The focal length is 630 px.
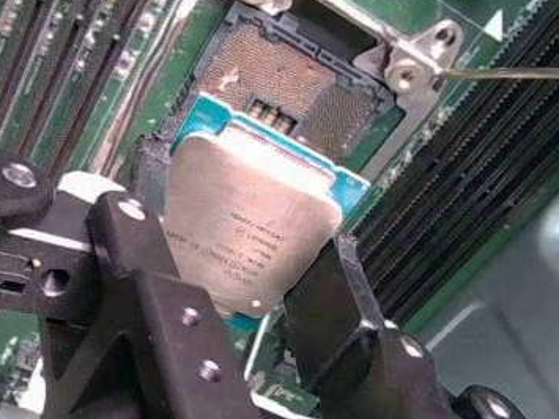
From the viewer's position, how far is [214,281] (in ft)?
0.48

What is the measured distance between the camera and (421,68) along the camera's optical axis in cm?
17.0

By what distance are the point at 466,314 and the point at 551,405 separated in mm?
46

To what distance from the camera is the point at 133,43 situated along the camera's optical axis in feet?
0.53

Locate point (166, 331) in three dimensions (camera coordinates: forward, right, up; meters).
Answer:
(0.076, -0.014, -0.015)

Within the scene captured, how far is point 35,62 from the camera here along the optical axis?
0.16 m

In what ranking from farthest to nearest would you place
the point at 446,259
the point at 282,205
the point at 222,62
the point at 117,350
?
the point at 446,259 → the point at 222,62 → the point at 282,205 → the point at 117,350

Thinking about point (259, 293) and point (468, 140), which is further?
point (468, 140)

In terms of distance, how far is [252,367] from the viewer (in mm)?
228

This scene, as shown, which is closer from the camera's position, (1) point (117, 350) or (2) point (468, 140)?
(1) point (117, 350)

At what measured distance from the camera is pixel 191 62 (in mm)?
167

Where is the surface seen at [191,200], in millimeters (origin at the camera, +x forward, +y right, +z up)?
(139, -20, 2)

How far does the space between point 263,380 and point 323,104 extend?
11.1 centimetres

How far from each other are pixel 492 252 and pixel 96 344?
0.16 meters

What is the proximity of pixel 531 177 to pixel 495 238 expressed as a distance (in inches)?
0.96

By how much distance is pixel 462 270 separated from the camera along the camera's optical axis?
21.4 centimetres

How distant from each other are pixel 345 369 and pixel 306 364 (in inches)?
0.54

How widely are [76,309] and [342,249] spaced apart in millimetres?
64

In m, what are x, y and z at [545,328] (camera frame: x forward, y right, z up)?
(0.187, 0.075, -0.034)

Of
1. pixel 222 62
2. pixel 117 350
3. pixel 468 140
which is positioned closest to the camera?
pixel 117 350

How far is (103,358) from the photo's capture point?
0.09 metres

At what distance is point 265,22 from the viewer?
16.1 cm

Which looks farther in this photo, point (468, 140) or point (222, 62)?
point (468, 140)
